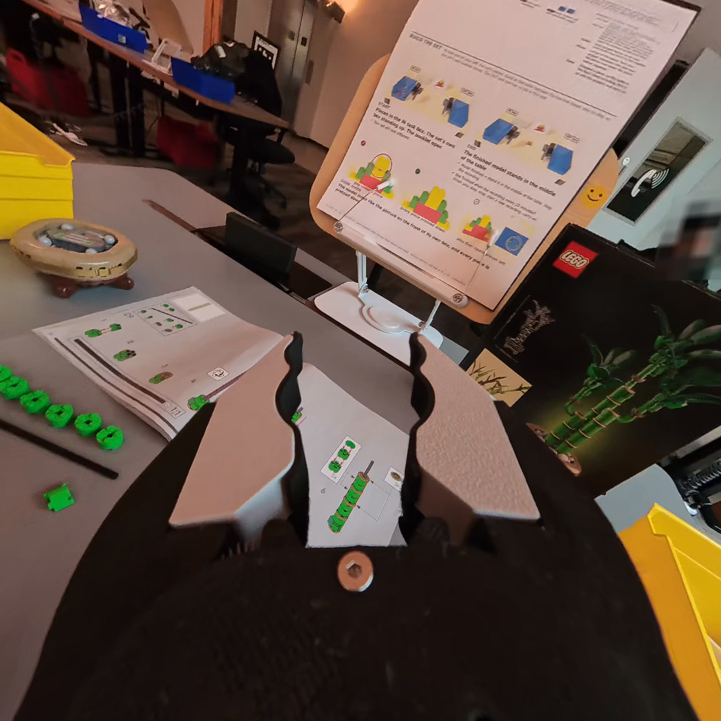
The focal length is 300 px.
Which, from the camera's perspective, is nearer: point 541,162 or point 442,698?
point 442,698

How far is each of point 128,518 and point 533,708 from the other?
74 mm

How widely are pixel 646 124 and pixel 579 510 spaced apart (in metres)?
4.441

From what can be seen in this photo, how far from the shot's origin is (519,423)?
0.084 m

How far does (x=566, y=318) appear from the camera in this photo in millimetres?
293

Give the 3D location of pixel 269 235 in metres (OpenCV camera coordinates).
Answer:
(-0.156, -0.215, 0.521)

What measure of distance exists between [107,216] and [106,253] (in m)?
0.232

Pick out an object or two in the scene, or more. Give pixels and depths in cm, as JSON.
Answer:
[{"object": "black axle rod", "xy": [58, 448], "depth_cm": 22.7}, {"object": "white stand", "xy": [347, 306], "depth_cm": 54.5}, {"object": "open instruction booklet", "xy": [156, 351], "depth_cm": 32.7}, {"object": "dark set box", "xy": [604, 351], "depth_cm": 27.8}]

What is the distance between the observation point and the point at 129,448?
24.7 cm

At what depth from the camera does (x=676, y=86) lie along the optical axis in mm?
2659

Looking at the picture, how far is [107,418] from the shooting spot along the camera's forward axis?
258mm

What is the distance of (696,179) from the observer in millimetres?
3033

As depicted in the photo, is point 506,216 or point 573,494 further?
point 506,216

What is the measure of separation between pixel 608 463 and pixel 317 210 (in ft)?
1.526

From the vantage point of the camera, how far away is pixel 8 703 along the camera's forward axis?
0.477ft

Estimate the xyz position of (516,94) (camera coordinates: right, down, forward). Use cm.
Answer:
(18.0, -30.7, 34.9)

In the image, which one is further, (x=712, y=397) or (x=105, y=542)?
(x=712, y=397)

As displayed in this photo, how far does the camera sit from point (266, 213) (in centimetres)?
234.4
